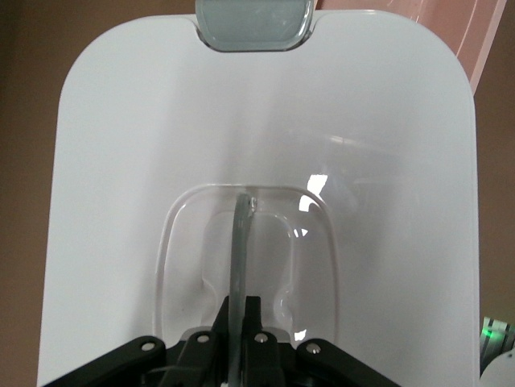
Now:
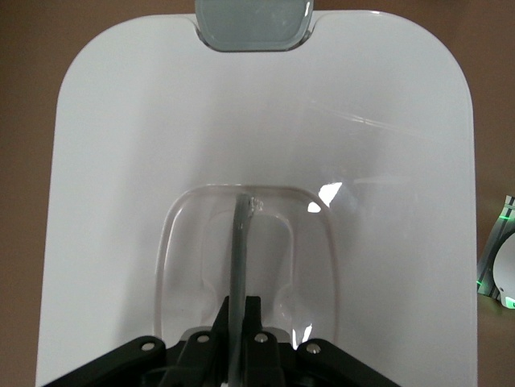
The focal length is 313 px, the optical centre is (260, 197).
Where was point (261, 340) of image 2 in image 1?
on the gripper
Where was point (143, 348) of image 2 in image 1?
on the gripper
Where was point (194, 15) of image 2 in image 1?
moved
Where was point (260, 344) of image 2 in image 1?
on the gripper
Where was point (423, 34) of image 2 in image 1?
moved
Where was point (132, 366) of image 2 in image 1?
on the gripper
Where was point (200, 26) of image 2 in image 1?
moved
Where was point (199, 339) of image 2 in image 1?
on the gripper
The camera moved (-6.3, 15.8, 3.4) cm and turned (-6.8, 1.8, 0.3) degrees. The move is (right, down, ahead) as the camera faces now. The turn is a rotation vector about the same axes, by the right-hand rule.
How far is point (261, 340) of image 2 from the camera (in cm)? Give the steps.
Same point in image 1: it moves with the camera, so can't triangulate
Depth by eye ≈ 11.5 cm
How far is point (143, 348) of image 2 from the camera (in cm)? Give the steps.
Same point in image 1: it moves with the camera, so can't triangulate
Depth by eye ≈ 10.8 cm
